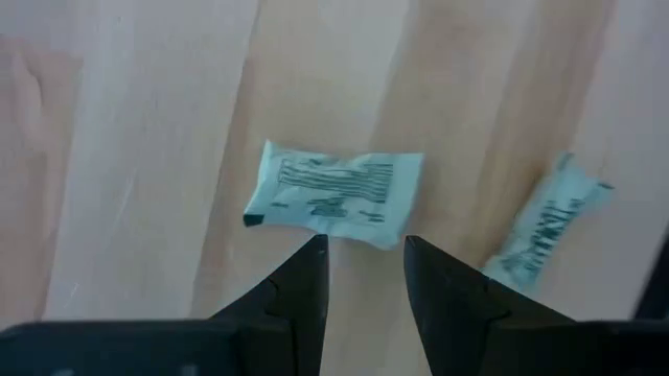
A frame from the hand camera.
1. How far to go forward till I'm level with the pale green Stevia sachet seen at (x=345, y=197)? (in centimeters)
1.0 centimeters
